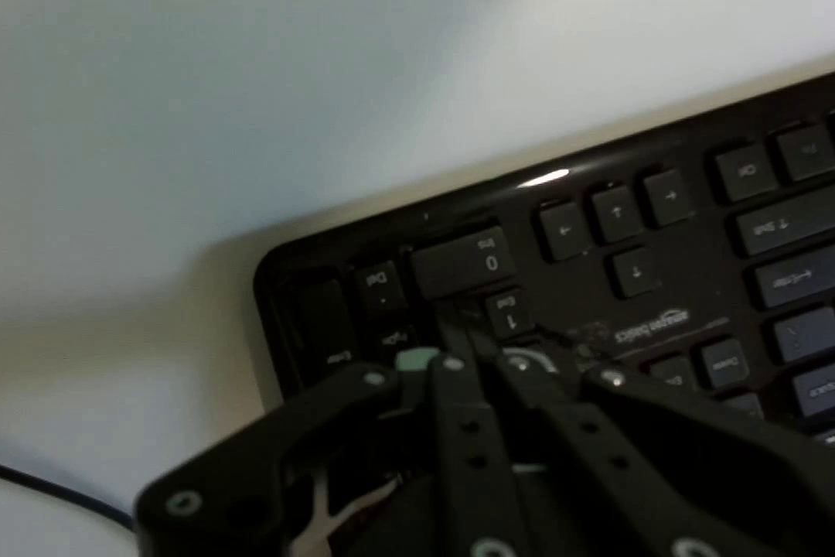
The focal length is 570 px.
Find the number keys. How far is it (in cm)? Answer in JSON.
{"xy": [462, 264], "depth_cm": 18.4}
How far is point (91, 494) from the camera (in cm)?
19.2
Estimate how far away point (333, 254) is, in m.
0.183
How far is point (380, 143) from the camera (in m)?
0.197
